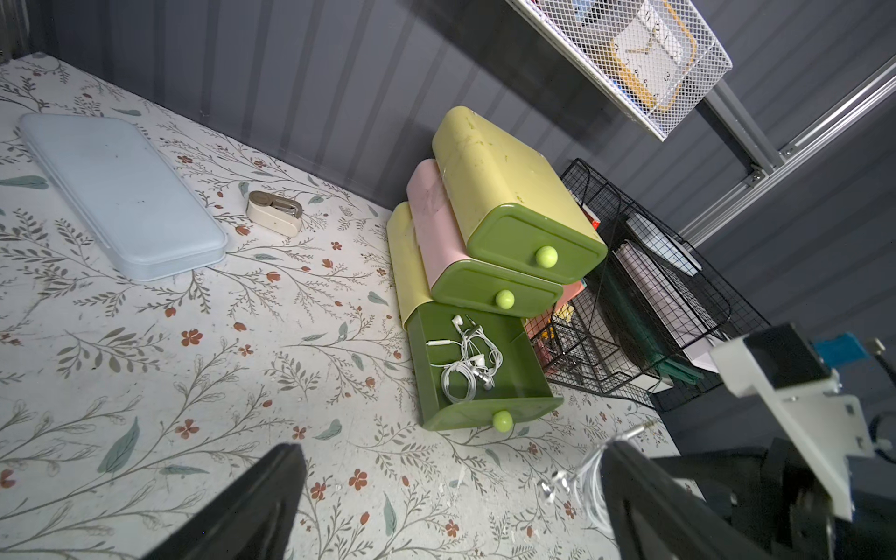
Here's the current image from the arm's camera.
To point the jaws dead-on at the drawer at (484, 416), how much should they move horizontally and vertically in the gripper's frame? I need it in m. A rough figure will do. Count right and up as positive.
[0.04, -0.22]
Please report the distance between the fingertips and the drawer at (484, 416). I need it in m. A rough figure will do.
0.30
